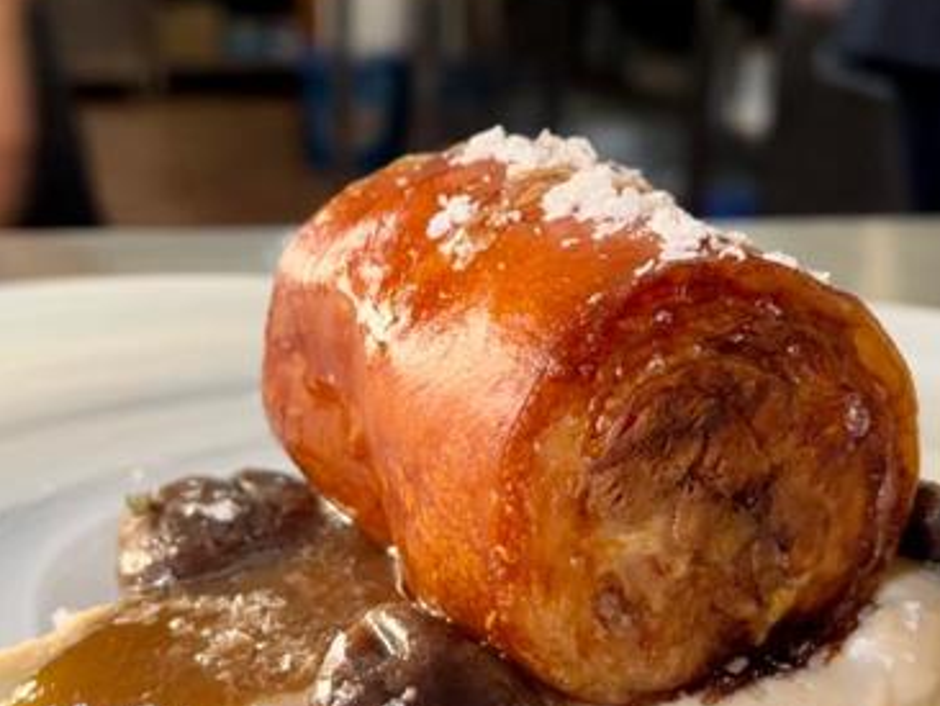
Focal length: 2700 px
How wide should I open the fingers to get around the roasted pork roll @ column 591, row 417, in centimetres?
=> 5.5cm
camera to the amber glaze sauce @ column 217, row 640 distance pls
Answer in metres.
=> 0.337m
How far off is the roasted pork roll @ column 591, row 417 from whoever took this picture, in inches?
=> 12.1in
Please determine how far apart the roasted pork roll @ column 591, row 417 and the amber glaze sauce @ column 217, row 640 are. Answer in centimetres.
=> 6.0cm
